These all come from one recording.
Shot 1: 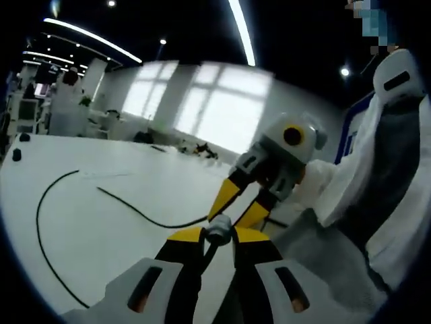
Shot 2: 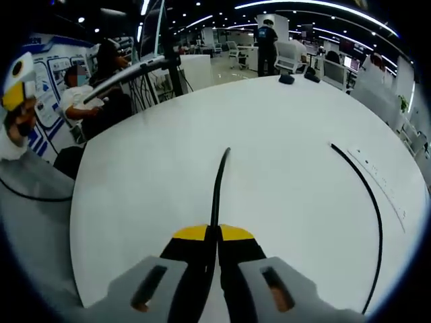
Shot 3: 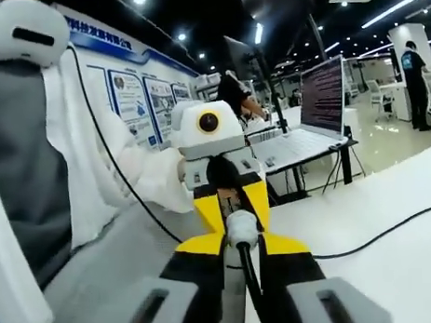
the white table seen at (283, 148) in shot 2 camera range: 22.4cm
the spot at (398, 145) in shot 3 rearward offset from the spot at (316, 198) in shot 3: 137.0cm
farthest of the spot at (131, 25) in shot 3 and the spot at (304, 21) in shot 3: the spot at (131, 25) in shot 3
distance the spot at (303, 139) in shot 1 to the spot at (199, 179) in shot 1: 83.2cm
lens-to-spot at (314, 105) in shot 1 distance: 195.0cm
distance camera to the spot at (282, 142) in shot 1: 17.1cm
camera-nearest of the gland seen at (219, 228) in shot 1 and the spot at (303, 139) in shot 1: the gland seen at (219, 228) in shot 1
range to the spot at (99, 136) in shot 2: 33.9cm
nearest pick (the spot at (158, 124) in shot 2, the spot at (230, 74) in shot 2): the spot at (158, 124) in shot 2
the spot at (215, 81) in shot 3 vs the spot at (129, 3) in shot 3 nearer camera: the spot at (129, 3) in shot 3
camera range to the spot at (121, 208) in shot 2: 17.5cm
